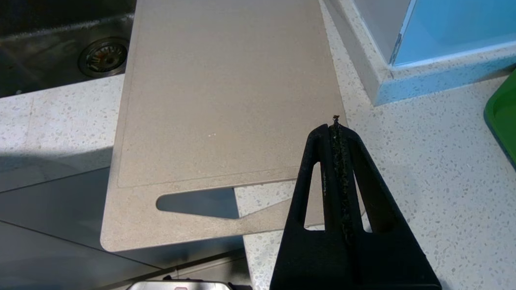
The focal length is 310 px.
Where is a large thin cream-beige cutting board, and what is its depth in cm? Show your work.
Position in the image: (231, 93)
Edge pixels: (118, 118), (341, 100)
Span in the image = sqrt((341 - 118)^2 + (118 - 100)^2) = 224 px
True span: about 25.0 cm
Depth = focal length * true span / span in the image = 310 * 25.0 / 224 = 34.6 cm
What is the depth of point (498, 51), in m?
0.327
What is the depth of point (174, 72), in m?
0.370
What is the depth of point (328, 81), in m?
0.358
